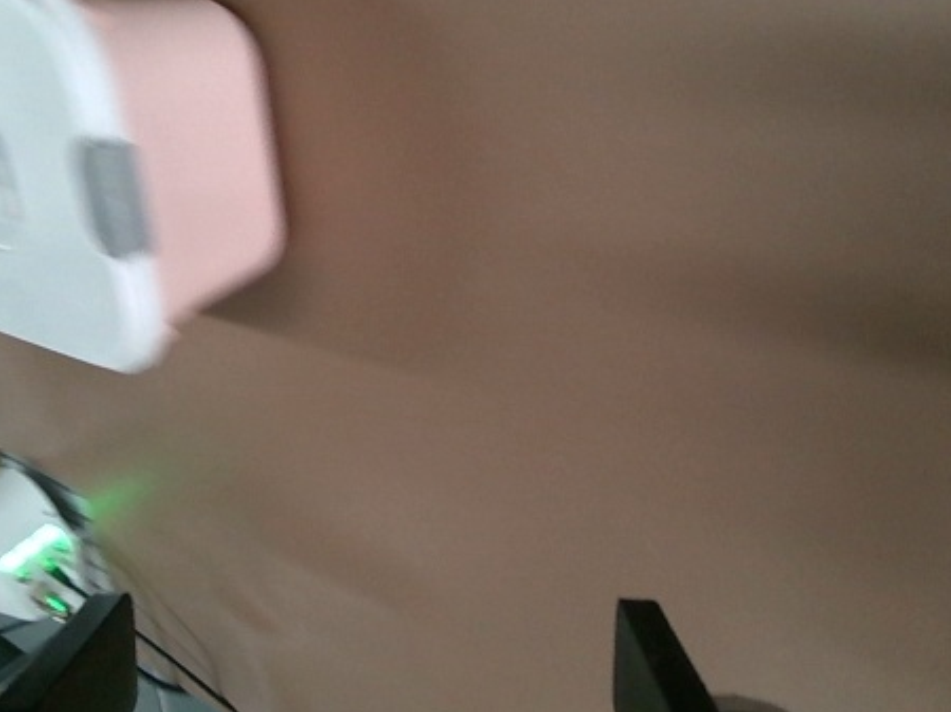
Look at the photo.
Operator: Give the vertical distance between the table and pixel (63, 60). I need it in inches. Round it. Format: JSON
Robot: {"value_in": 6}
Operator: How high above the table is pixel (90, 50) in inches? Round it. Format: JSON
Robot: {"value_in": 5}
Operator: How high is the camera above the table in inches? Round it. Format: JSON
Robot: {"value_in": 16}
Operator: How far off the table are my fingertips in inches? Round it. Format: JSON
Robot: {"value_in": 12}
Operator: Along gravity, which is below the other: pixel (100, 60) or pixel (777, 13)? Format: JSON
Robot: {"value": "pixel (777, 13)"}
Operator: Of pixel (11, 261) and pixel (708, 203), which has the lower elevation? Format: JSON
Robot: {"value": "pixel (708, 203)"}
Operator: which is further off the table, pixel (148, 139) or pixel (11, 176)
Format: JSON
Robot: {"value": "pixel (11, 176)"}
